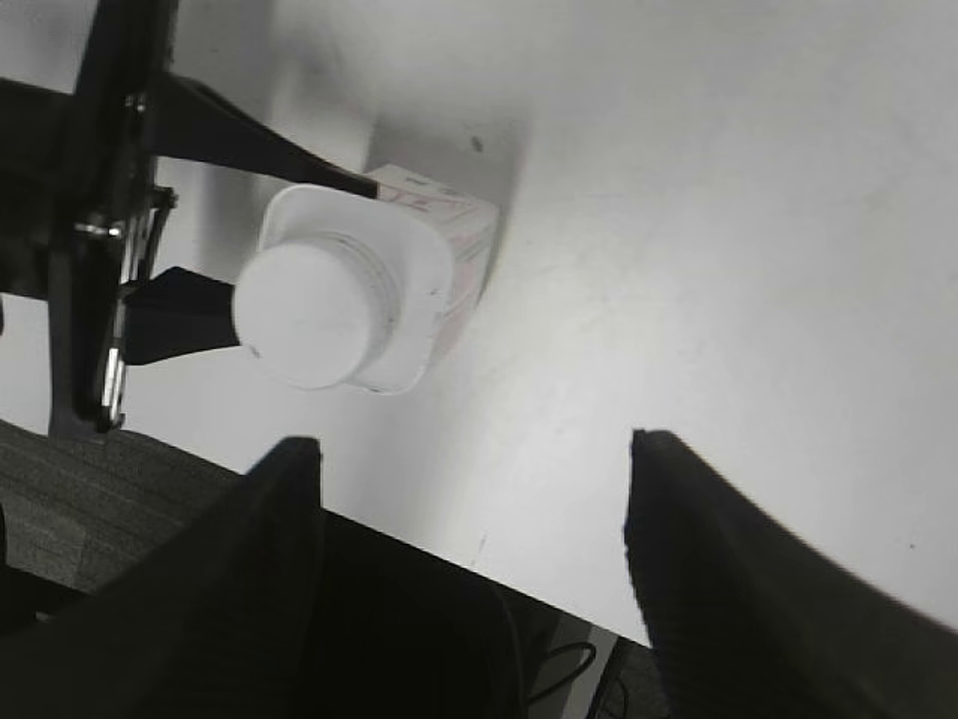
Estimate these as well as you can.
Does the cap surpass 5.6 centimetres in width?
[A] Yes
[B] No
B
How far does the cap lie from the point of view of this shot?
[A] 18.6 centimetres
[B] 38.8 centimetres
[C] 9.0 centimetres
A
